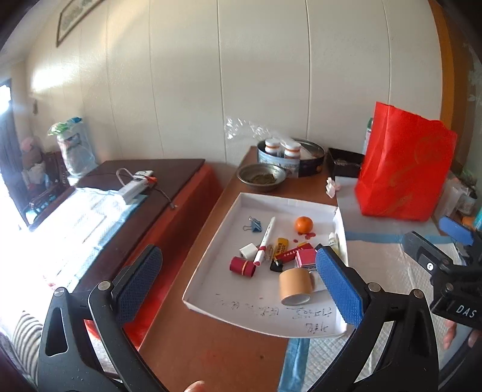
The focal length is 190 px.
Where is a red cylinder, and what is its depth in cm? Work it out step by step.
Location: (242, 266)
Edge pixels: (230, 263), (255, 270)
Apparent span = sqrt((255 - 230)^2 + (270 - 263)^2) = 26 px
Physical span: about 4.4 cm
Distance = focal length * physical span / apparent span = 190 * 4.4 / 26 = 32.2 cm
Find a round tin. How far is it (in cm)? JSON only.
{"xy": [291, 157], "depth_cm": 58.5}
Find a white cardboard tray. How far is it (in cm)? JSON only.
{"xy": [211, 265], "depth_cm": 33.3}
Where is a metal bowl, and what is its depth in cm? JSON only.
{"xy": [261, 178], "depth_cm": 60.1}
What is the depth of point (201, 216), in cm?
82.3
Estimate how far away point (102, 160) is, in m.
1.185
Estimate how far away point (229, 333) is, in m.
0.226
